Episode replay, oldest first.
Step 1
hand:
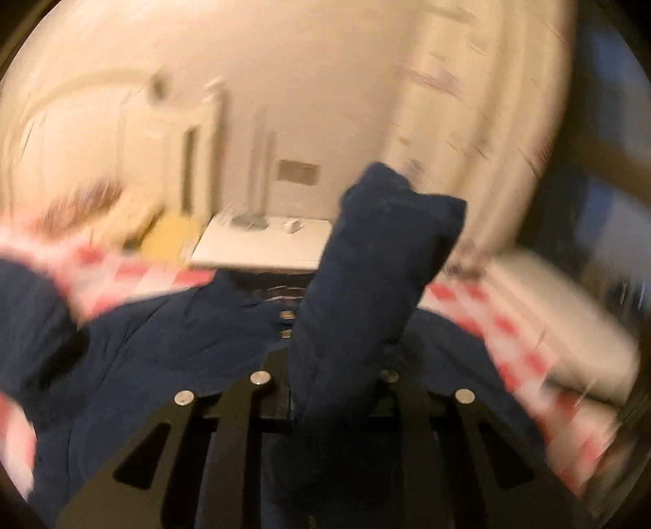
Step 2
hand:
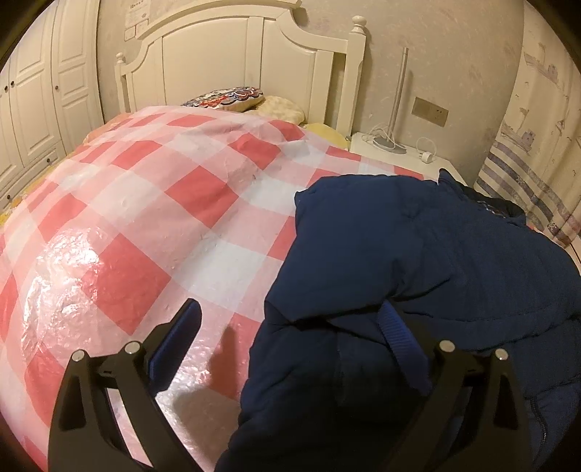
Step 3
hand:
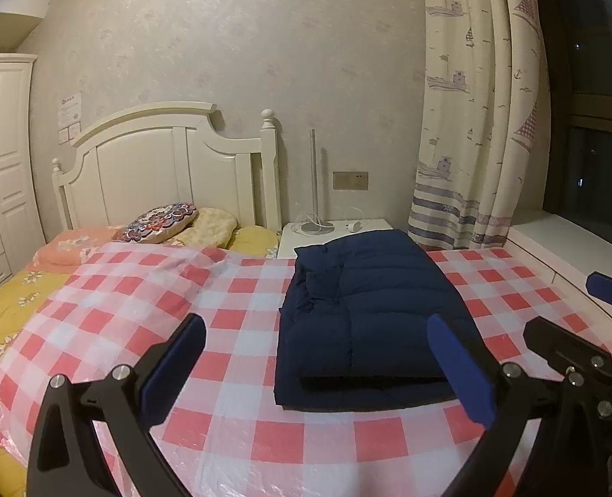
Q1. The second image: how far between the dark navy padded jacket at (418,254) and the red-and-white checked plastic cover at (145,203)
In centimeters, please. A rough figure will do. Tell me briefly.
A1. ~22 cm

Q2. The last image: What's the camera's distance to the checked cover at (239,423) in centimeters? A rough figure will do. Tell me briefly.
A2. 27 cm or so.

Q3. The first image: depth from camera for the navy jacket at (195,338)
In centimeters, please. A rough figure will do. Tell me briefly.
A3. About 25 cm.

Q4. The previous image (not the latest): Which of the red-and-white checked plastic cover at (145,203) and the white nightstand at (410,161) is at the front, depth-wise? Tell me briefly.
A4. That would be the red-and-white checked plastic cover.

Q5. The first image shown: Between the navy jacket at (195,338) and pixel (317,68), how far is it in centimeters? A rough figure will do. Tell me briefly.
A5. The distance is about 101 cm.

